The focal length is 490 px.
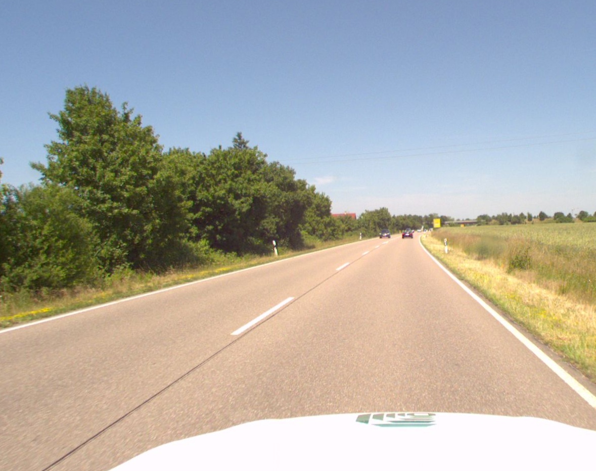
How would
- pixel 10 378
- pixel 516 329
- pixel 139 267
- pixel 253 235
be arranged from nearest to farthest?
pixel 10 378 → pixel 516 329 → pixel 139 267 → pixel 253 235

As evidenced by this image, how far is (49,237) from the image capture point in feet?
52.6

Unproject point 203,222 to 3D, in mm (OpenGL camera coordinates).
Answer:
(-6200, 891, -36096)

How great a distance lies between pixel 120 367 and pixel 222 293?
6912mm

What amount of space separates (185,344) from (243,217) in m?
24.2

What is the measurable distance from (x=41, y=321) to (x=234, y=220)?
21.0m

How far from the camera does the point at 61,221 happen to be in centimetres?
1706

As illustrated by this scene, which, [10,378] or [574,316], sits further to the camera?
[574,316]

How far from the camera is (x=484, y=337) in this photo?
6.52m

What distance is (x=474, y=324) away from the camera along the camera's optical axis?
745 centimetres

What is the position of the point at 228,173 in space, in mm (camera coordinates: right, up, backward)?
(-3894, 3744, -31213)

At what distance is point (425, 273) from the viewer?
1650cm

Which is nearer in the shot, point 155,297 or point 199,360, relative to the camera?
point 199,360

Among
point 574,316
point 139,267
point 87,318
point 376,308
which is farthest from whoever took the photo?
point 139,267

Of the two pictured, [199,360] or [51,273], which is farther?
[51,273]

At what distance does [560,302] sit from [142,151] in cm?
1687

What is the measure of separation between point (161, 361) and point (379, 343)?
272 cm

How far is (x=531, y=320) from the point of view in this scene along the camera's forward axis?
7.15 metres

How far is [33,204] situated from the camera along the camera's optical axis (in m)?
15.6

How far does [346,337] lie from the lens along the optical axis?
23.1ft

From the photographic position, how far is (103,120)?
22.0 m

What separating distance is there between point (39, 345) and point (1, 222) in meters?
9.06

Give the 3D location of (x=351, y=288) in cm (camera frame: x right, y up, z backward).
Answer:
(151, -139, -1302)
